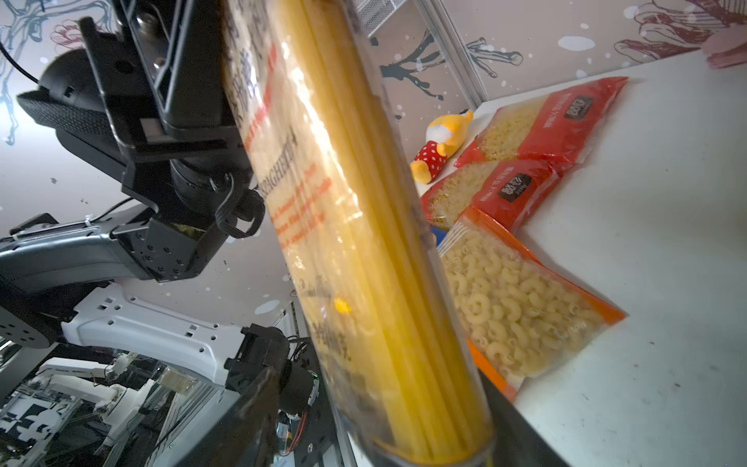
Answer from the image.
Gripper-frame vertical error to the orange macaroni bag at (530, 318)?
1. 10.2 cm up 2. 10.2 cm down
2.

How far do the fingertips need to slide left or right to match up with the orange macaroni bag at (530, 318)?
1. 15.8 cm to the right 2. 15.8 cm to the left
1.

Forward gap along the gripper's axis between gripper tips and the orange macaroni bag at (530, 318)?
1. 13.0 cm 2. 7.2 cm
1.

